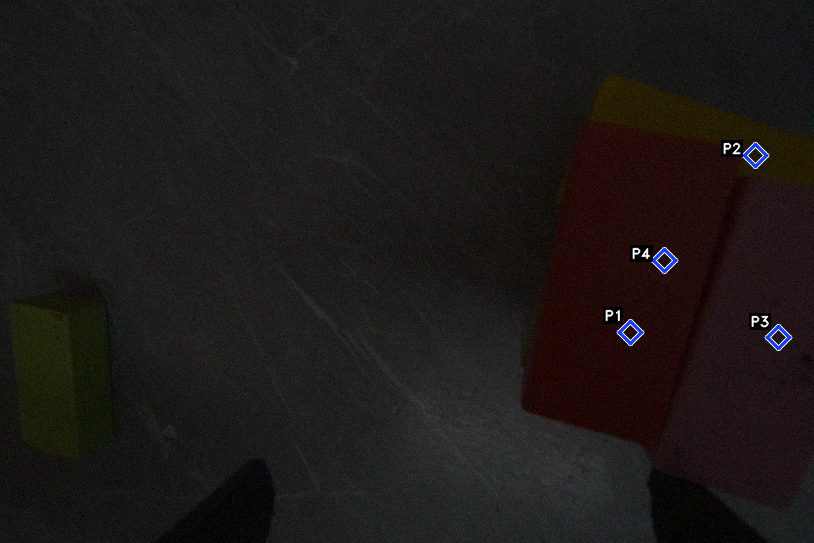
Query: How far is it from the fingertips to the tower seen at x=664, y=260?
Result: The straight-line distance between the gripper tips and the tower seen at x=664, y=260 is 6.8 cm.
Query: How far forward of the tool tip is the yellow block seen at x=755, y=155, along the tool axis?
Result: The fingertips would draw even with the yellow block seen at x=755, y=155 after a forward move of 2.2 cm.
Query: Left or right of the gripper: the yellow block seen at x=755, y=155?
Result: Relative to my fingers, the yellow block seen at x=755, y=155 is on my right.
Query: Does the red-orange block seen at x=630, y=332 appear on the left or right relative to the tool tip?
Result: With the gripper as reference, the red-orange block seen at x=630, y=332 sits to the right.
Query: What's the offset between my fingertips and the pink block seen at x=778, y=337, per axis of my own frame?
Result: The gripper-frame move from the fingertips to the pink block seen at x=778, y=337 is 6.3 cm right, 4.1 cm up and 0.2 cm back.
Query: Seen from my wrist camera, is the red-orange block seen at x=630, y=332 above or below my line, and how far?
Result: To line the gripper up with the red-orange block seen at x=630, y=332 in its own frame, it must move 3.9 cm up.
